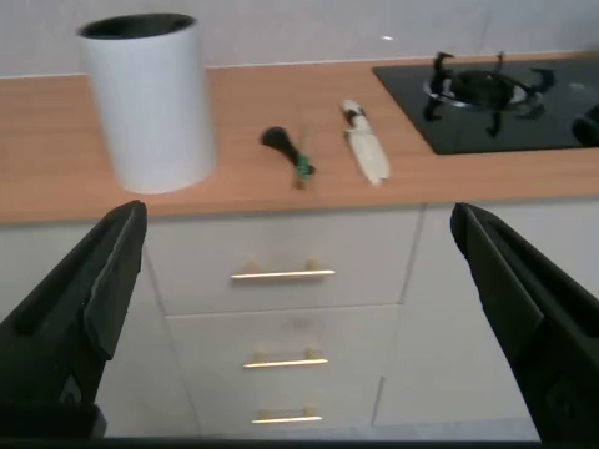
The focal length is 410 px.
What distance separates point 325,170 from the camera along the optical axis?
0.56 m

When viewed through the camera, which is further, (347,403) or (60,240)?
(347,403)

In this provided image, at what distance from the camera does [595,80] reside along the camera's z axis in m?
0.84

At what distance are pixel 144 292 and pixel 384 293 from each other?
0.37 meters

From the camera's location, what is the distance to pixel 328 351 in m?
0.73

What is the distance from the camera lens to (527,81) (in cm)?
78.7

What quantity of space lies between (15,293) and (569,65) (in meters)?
1.15

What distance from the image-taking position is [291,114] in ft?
2.31

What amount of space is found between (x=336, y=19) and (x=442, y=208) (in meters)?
0.56

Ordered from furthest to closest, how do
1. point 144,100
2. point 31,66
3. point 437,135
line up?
point 31,66, point 437,135, point 144,100

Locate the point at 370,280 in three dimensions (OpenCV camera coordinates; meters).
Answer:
(0.106, 0.085, 0.630)

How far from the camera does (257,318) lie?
2.179 ft

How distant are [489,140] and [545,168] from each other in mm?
90

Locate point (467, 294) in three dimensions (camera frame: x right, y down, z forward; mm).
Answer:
(266, 112, 667)

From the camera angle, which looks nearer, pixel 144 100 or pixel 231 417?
pixel 144 100

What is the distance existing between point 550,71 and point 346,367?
0.72 m

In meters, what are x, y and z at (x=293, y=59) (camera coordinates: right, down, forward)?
(-0.013, -0.381, 0.941)

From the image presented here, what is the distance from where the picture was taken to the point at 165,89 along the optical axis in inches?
17.52

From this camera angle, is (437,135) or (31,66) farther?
(31,66)

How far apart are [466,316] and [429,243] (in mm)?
193

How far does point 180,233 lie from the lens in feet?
1.77

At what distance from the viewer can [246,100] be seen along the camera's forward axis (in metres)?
0.76

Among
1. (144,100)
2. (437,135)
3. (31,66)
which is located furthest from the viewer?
(31,66)
